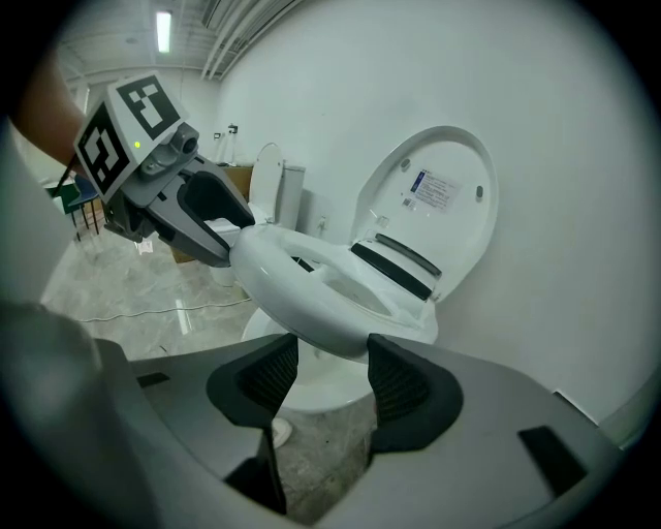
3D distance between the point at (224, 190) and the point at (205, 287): 0.921 meters
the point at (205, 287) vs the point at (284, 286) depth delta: 0.678 meters
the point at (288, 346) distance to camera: 0.077 meters
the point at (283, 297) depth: 0.103 meters
